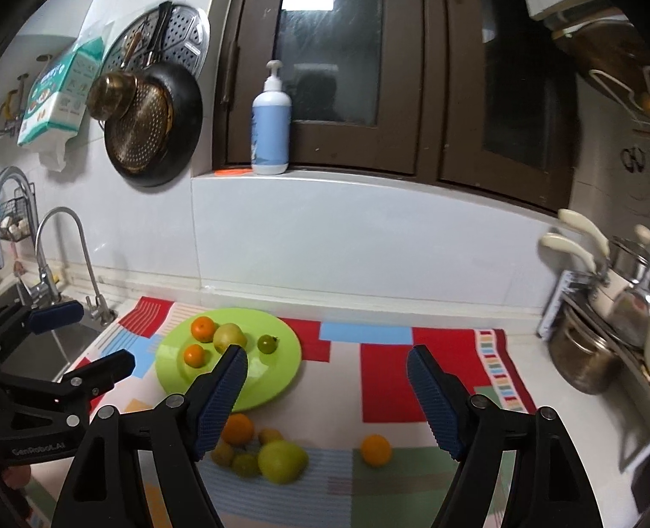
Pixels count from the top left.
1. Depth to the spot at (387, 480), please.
About 20.1 centimetres
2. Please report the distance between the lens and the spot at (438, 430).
About 7.1 centimetres
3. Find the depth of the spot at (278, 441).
About 20.6 centimetres
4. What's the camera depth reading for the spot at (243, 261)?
About 43.3 centimetres
